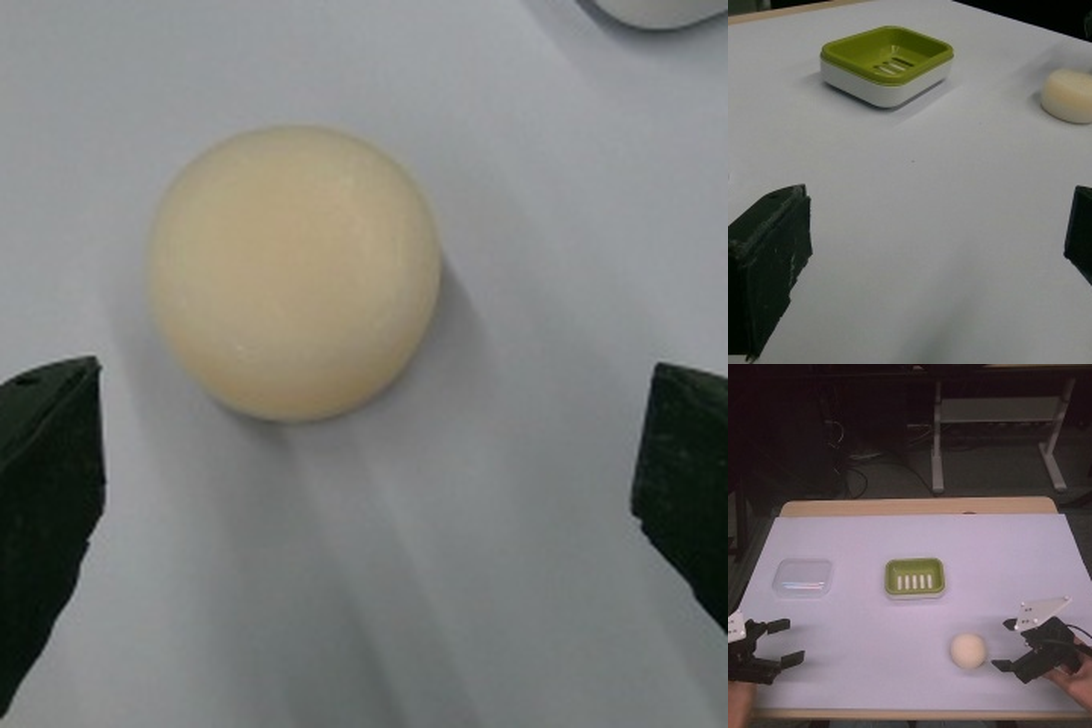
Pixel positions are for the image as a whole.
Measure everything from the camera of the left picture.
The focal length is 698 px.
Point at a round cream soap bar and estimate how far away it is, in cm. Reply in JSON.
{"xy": [296, 274], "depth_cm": 14.1}
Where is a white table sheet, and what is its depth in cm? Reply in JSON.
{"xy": [613, 200], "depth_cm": 19.1}
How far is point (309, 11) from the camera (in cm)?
22.0
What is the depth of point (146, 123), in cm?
20.3
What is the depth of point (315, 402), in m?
0.146
